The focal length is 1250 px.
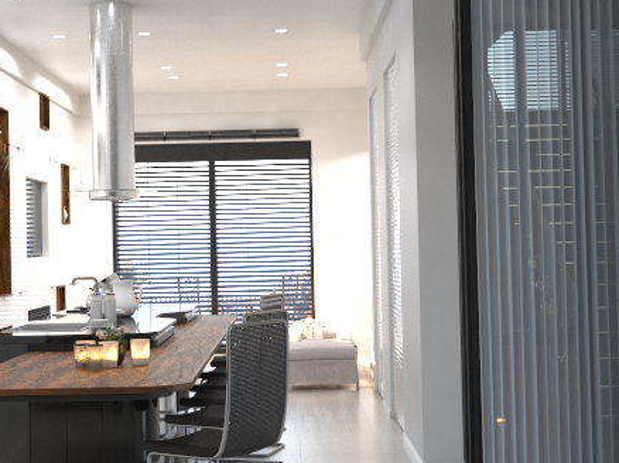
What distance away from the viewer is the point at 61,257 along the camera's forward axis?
1458cm

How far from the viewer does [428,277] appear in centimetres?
753

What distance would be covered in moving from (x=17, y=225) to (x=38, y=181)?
1494 mm

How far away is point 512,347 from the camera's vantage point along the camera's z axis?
3.08 metres

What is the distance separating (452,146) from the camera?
24.7 feet

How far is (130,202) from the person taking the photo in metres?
16.0

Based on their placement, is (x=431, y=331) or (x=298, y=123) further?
(x=298, y=123)

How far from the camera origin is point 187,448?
5.71 m

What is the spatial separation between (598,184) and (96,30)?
24.3 ft

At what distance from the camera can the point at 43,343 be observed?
7.07m

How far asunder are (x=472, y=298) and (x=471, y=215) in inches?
8.7

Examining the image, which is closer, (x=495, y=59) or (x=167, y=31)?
(x=495, y=59)

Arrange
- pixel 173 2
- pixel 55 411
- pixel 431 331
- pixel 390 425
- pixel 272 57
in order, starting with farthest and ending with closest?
pixel 272 57 → pixel 173 2 → pixel 390 425 → pixel 431 331 → pixel 55 411

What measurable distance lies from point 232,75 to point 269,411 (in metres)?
9.02

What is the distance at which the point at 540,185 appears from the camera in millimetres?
3082

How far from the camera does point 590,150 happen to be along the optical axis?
121 inches

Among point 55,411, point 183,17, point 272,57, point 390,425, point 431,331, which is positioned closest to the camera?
point 55,411

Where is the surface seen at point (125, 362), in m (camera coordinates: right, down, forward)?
(-0.93, 0.66, 6.30)

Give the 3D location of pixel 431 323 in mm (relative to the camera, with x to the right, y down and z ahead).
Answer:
(728, 552, 7531)

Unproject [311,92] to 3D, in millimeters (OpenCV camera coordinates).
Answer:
(24, -1763, 15863)

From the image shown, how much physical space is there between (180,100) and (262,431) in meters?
10.4

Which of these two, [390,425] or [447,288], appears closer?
[447,288]

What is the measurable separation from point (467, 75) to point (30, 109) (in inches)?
401
